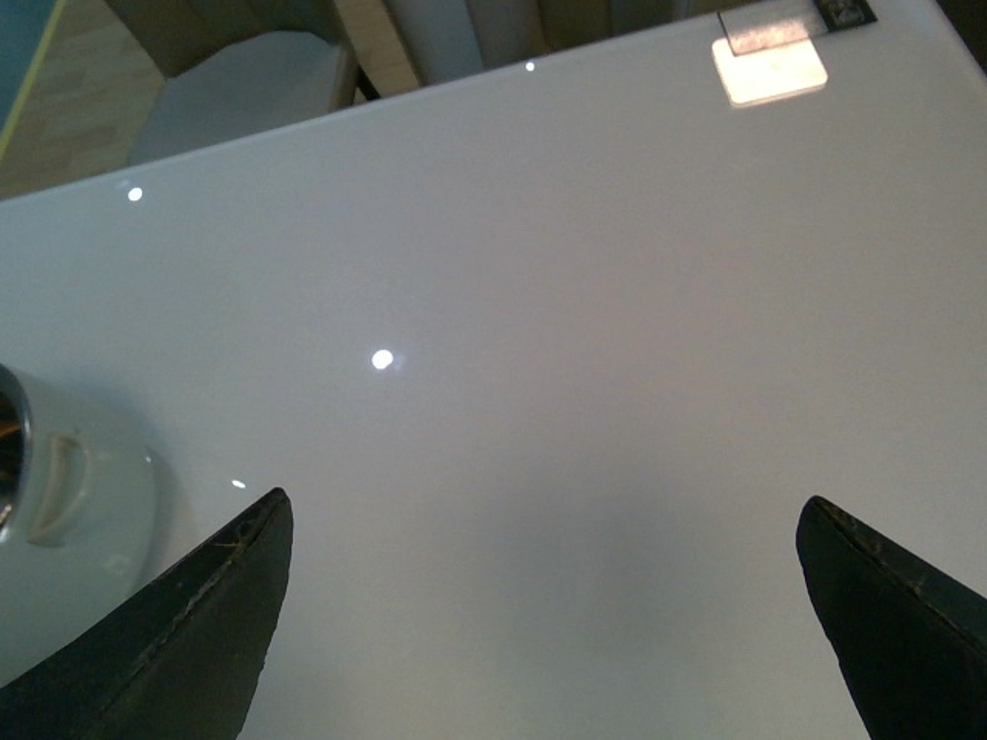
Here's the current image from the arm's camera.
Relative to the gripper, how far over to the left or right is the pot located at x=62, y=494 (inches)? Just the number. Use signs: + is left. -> 11.9
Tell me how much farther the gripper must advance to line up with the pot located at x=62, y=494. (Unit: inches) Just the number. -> 9.5
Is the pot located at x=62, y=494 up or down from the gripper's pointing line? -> down
